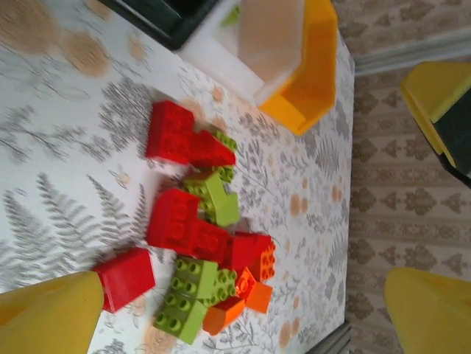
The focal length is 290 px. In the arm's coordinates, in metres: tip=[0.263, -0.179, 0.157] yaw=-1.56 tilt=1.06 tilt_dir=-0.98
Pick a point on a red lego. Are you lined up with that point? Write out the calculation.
Red lego: at (126, 276)
Going straight down, the gripper lands at: (47, 242)
Error right in the picture: about 0.045 m
Error up in the picture: about -0.028 m
Picture right, in the arm's axes = (cos(yaw), sin(yaw)) = (cos(-1.56), sin(-1.56)) = (0.011, -1.000)
Picture up, in the arm's axes = (-sin(yaw), cos(yaw)) = (1.000, 0.011)
Move = error right * picture right + error up * picture up = 0.045 * (0.011, -1.000) + (-0.028) * (1.000, 0.011) = (-0.028, -0.045) m
Goal = tip + move = (0.263, -0.179) + (-0.028, -0.045) = (0.235, -0.224) m
Distance to move = sqrt((-0.028)^2 + (-0.045)^2) = 0.053 m
Lined up (within 0.02 m)? 0.053 >= 0.02, so no
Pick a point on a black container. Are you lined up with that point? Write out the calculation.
Black container: at (169, 21)
Going straight down, the gripper lands at: (47, 242)
Error right in the picture: about 0.059 m
Error up in the picture: about 0.154 m
Picture right, in the arm's axes = (cos(yaw), sin(yaw)) = (cos(-1.56), sin(-1.56)) = (0.011, -1.000)
Picture up, in the arm's axes = (-sin(yaw), cos(yaw)) = (1.000, 0.011)
Move = error right * picture right + error up * picture up = 0.059 * (0.011, -1.000) + 0.154 * (1.000, 0.011) = (0.155, -0.057) m
Goal = tip + move = (0.263, -0.179) + (0.155, -0.057) = (0.418, -0.236) m
Distance to move = sqrt(0.155^2 + (-0.057)^2) = 0.165 m
Lined up (within 0.02 m)? 0.165 >= 0.02, so no
